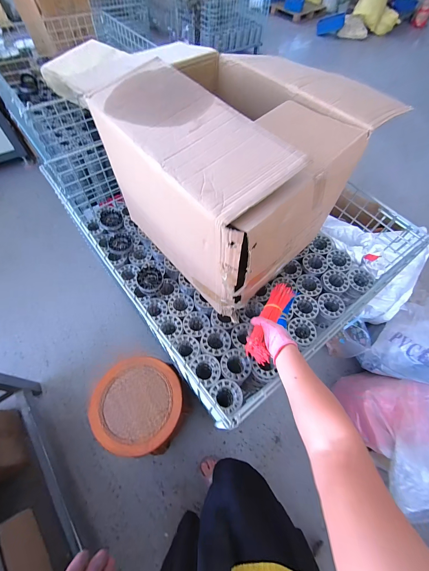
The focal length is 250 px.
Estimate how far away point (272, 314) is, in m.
0.592
